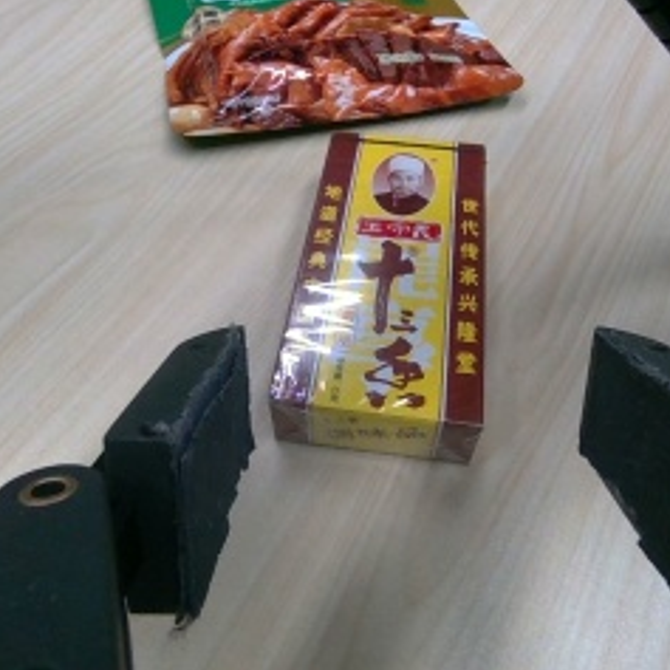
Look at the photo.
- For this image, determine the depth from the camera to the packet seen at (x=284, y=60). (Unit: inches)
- 11.1 in
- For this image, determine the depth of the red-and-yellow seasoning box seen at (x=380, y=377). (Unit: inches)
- 6.6 in
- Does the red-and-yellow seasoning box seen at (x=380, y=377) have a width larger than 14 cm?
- no
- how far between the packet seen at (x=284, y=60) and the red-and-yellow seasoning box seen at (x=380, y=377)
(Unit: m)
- 0.183 m
